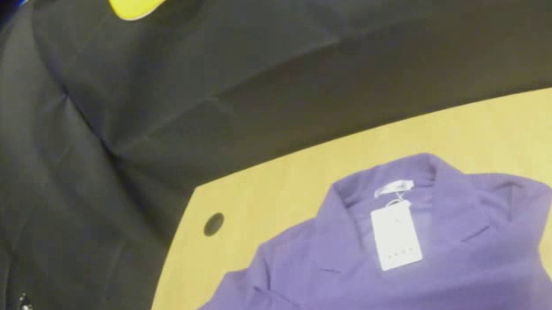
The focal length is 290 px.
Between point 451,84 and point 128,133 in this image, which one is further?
point 128,133

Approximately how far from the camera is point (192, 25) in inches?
21.13

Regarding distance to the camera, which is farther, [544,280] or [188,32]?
[188,32]

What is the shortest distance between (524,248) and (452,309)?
0.093 meters

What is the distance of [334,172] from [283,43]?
287mm

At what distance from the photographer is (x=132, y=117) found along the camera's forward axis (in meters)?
0.797

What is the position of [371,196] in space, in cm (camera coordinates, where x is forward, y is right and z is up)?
(38.7, 13.2, -6.4)

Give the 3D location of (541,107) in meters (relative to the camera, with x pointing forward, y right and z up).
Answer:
(0.334, 0.414, 0.123)

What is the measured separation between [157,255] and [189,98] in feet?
2.829

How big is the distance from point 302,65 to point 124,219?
950 mm

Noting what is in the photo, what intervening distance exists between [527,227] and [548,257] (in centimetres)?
5.6

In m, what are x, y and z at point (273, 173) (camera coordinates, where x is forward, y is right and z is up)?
(0.672, -0.006, -0.046)

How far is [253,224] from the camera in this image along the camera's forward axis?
1.820ft

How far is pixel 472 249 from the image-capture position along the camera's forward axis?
223 mm

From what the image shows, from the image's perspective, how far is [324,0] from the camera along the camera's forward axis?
41.2 centimetres

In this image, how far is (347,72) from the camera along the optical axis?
502 mm

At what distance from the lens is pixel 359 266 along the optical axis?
0.305m

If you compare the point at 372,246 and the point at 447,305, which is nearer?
the point at 447,305

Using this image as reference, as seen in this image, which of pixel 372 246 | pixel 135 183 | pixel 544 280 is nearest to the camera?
pixel 544 280

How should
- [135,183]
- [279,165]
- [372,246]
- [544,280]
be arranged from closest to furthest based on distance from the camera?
1. [544,280]
2. [372,246]
3. [279,165]
4. [135,183]

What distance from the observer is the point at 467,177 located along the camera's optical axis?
0.296 metres

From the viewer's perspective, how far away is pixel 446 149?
1.291ft

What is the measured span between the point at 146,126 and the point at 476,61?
81.3cm
